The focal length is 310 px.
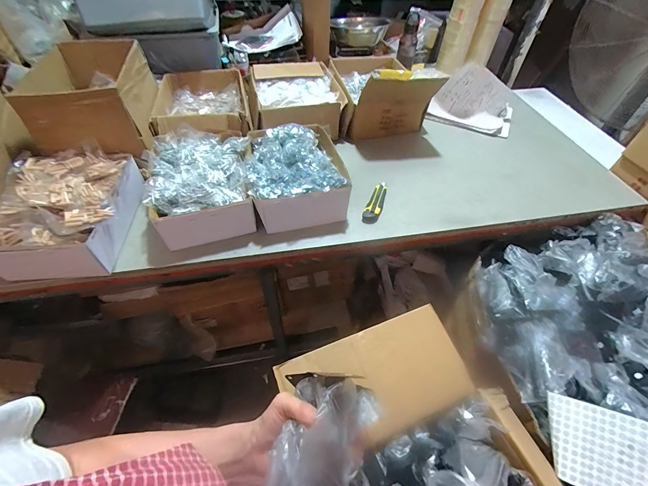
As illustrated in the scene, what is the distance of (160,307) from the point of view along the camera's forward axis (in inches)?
42.85

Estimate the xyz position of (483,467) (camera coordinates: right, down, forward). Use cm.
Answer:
(22.2, 31.4, 43.0)

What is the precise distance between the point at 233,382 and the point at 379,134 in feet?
3.54

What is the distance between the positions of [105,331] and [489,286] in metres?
1.23

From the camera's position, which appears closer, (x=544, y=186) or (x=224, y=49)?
(x=544, y=186)

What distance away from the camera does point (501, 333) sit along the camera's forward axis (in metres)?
0.66

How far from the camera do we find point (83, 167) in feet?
2.32

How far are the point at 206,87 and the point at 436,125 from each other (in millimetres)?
794

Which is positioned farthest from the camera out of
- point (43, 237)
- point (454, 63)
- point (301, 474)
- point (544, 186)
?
point (454, 63)

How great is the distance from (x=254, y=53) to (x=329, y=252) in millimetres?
807

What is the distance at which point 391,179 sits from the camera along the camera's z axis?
0.89 m

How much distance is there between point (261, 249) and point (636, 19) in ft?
6.10

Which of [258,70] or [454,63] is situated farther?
[454,63]

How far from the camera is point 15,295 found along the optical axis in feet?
2.16

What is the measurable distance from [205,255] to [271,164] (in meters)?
0.27

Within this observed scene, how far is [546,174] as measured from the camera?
91.9 centimetres

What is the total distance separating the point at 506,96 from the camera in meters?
1.04

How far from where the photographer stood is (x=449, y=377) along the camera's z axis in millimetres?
490

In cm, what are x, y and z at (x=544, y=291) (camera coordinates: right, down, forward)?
(48.2, 10.7, 67.2)

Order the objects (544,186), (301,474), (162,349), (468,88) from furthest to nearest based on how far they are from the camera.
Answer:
(162,349), (468,88), (544,186), (301,474)

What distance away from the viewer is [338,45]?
43.54 inches

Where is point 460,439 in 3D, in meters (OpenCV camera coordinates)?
(0.199, 0.286, 0.449)

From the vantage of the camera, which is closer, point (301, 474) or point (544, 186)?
point (301, 474)
